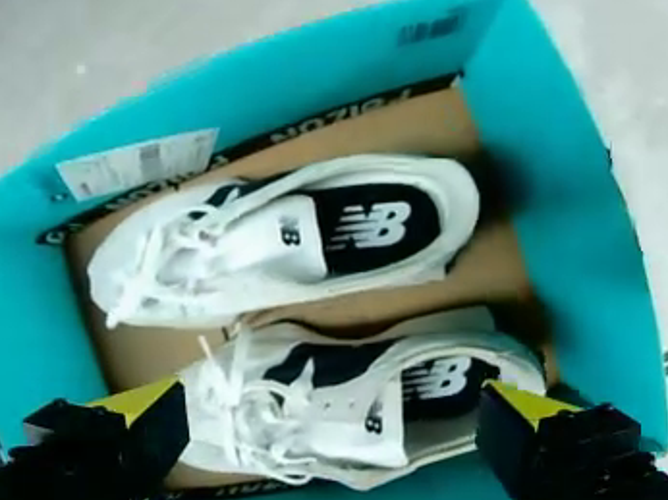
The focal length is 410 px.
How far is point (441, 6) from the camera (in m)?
0.18
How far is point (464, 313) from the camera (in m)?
0.30
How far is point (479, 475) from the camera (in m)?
0.23
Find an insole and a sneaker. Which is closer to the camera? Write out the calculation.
Insole: at (373, 222), depth ≈ 27.5 cm
Sneaker: at (213, 251), depth ≈ 23.5 cm
Compare the depths: 23.5 < 27.5
Closer: sneaker
